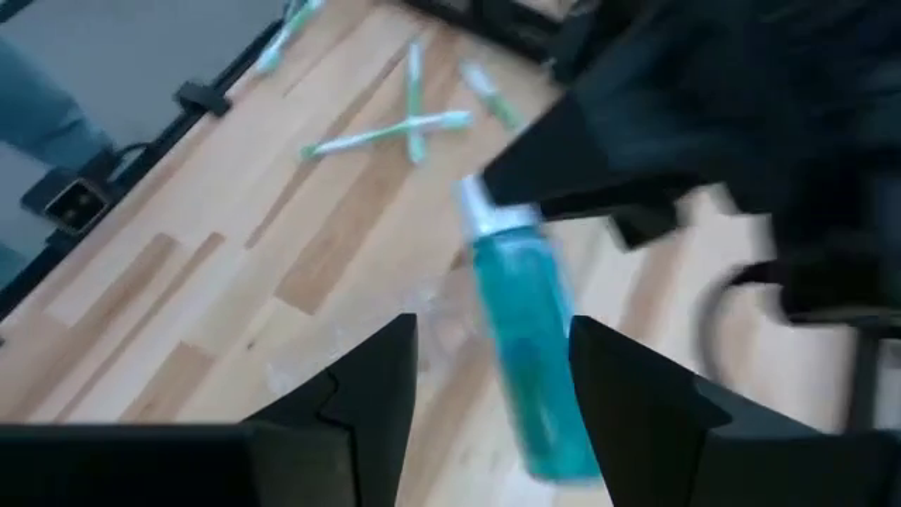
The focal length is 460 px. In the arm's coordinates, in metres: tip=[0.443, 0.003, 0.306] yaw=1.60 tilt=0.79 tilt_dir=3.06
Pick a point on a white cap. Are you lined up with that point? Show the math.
White cap: at (489, 218)
Spot straight below the gripper: (422, 424)
Gap right in the image ≈ 0.001 m
Gap up in the image ≈ 0.034 m
Image right, in the arm's axes = (cos(yaw), sin(yaw)) = (cos(1.60), sin(1.60)) = (-0.029, 1.000)
Image up, in the arm's axes = (-sin(yaw), cos(yaw)) = (-1.000, -0.029)
Move = gap right * image right + gap up * image up = 0.001 * (-0.029, 1.000) + 0.034 * (-1.000, -0.029) = (-0.034, 0.000) m
New position = tip + move = (0.443, 0.003) + (-0.034, 0.000) = (0.409, 0.003) m
Distance to move = sqrt((-0.034)^2 + 0.000^2) = 0.034 m
Lined up (within 0.02 m)? 0.034 >= 0.02, so no
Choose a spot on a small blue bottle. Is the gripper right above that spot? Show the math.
Small blue bottle: at (524, 295)
Spot straight below the gripper: (422, 424)
Gap right in the image ≈ 0.010 m
Gap up in the image ≈ 0.013 m
Image right, in the arm's axes = (cos(yaw), sin(yaw)) = (cos(1.60), sin(1.60)) = (-0.029, 1.000)
Image up, in the arm's axes = (-sin(yaw), cos(yaw)) = (-1.000, -0.029)
Move = gap right * image right + gap up * image up = 0.010 * (-0.029, 1.000) + 0.013 * (-1.000, -0.029) = (-0.013, 0.010) m
New position = tip + move = (0.443, 0.003) + (-0.013, 0.010) = (0.430, 0.013) m
Distance to move = sqrt((-0.013)^2 + 0.010^2) = 0.016 m
Lined up (within 0.02 m)? 0.016 < 0.02, so yes
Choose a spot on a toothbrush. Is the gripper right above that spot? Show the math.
Toothbrush: at (452, 120)
Spot straight below the gripper: (422, 424)
Gap right in the image ≈ 0.024 m
Gap up in the image ≈ 0.322 m
Image right, in the arm's axes = (cos(yaw), sin(yaw)) = (cos(1.60), sin(1.60)) = (-0.029, 1.000)
Image up, in the arm's axes = (-sin(yaw), cos(yaw)) = (-1.000, -0.029)
Move = gap right * image right + gap up * image up = 0.024 * (-0.029, 1.000) + 0.322 * (-1.000, -0.029) = (-0.323, 0.015) m
New position = tip + move = (0.443, 0.003) + (-0.323, 0.015) = (0.120, 0.018) m
Distance to move = sqrt((-0.323)^2 + 0.015^2) = 0.323 m
Lined up (within 0.02 m)? 0.323 >= 0.02, so no
